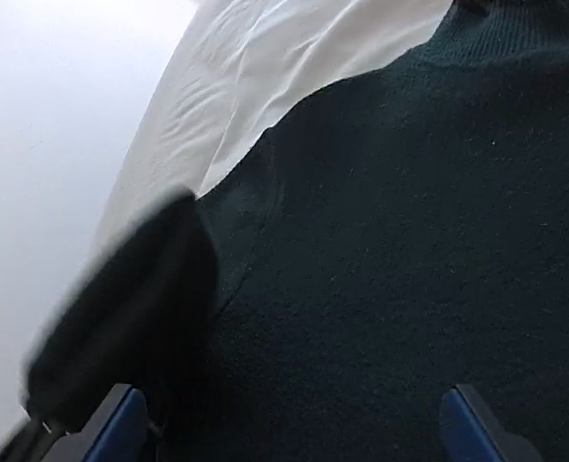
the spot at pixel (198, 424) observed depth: 23cm
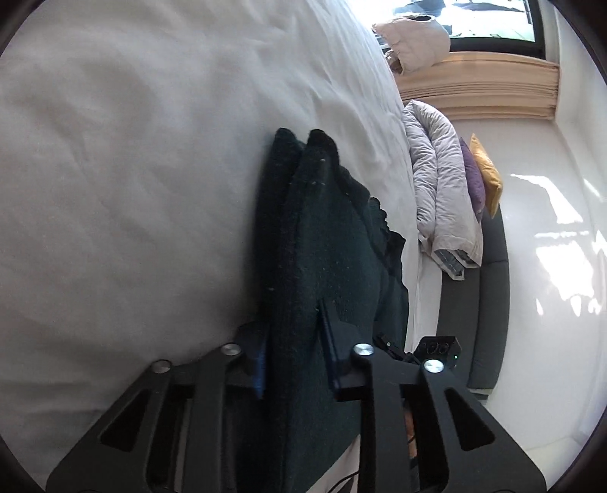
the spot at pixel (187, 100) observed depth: 9cm
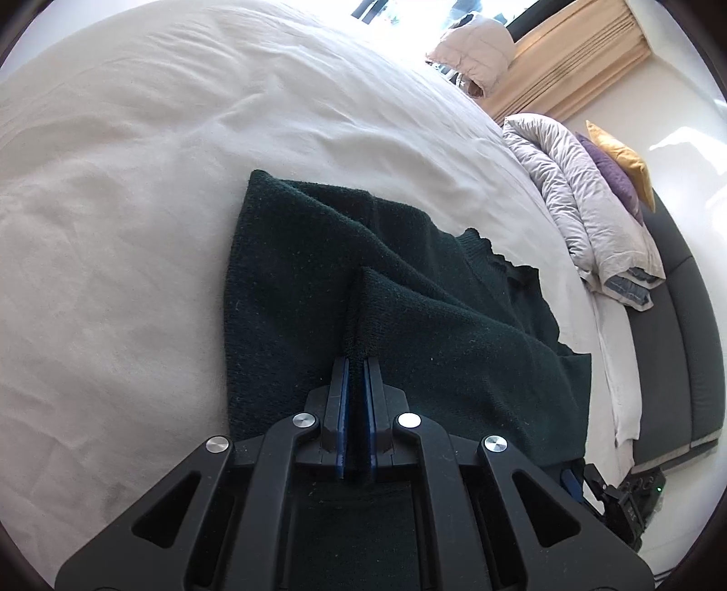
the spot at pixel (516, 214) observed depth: 45cm
